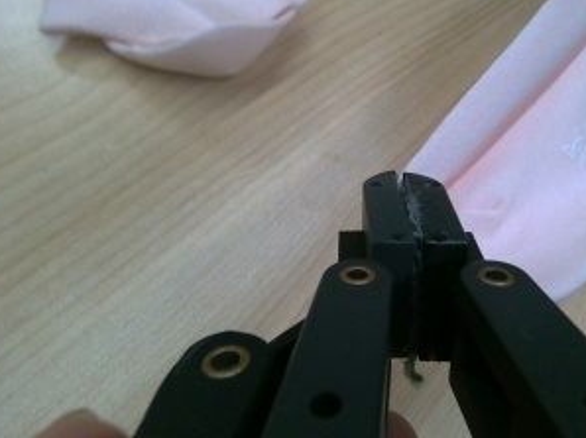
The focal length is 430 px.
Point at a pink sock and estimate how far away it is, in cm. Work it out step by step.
Location: (187, 20)
Opposite edges: (42, 21), (286, 21)
Apparent size = 286 − 42 = 244 px
Physical size ≈ 8.4 cm
Depth = focal length × physical size ÷ apparent size = 430 × 8.4 ÷ 244 = 14.8 cm
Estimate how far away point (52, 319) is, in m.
0.114
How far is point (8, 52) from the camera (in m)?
0.148
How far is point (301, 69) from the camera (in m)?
0.175
